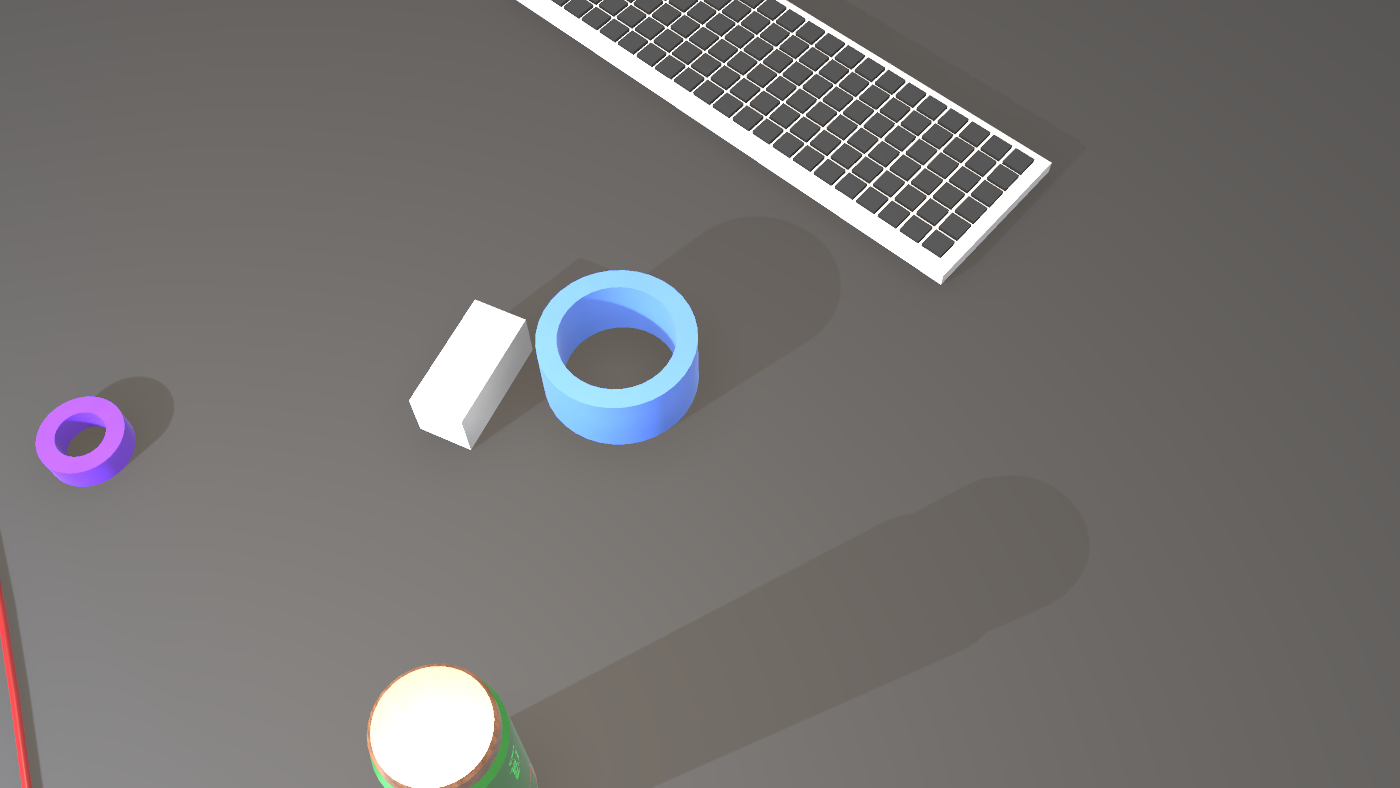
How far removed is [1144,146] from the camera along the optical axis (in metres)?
0.984

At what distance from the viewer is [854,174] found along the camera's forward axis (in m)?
0.957

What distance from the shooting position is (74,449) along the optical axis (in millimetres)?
871

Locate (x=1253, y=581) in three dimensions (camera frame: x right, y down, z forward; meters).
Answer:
(0.334, 0.113, 0.817)

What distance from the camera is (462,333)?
2.841 feet

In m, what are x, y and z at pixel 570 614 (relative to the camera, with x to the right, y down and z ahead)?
(-0.078, 0.132, 0.811)

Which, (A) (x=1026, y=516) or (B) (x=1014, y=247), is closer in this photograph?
(A) (x=1026, y=516)

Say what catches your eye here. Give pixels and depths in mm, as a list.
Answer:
- box (472, 374): 851 mm

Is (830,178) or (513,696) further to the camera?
(830,178)

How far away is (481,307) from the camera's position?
876 millimetres

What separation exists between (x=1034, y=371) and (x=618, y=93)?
1.225 ft

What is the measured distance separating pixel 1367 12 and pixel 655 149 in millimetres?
565

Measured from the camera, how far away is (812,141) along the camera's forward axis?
3.178 ft

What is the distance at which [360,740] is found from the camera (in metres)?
0.775

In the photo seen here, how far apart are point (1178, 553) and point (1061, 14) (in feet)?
1.484

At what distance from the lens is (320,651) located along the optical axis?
0.802m

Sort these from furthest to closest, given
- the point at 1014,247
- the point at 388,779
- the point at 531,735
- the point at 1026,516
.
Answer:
the point at 1014,247, the point at 1026,516, the point at 531,735, the point at 388,779

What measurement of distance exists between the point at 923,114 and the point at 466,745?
1.895ft
